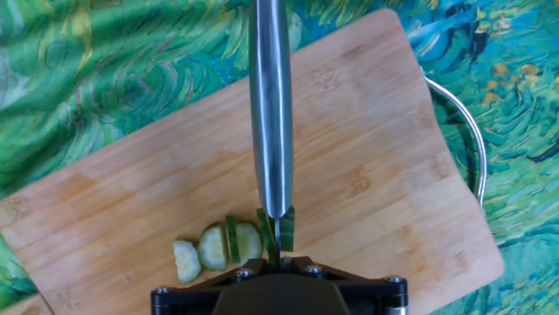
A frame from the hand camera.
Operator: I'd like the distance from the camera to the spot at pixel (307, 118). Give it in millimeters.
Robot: 299 mm.
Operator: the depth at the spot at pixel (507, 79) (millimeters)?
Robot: 317 mm.
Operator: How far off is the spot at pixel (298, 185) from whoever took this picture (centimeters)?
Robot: 30.5 cm.
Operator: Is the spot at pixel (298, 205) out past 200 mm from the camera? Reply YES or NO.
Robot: YES.
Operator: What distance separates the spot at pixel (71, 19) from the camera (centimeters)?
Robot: 29.0 cm.
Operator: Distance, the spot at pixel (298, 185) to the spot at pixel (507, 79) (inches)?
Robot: 7.4 in.
